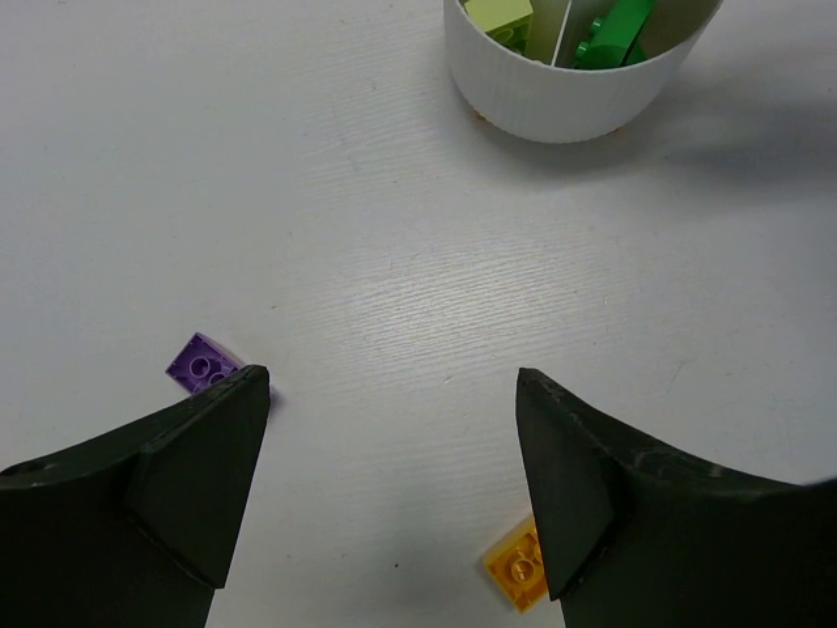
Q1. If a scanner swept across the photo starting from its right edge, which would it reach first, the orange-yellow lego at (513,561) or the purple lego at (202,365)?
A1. The orange-yellow lego.

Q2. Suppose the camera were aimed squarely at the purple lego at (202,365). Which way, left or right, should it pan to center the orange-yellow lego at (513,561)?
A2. Right.

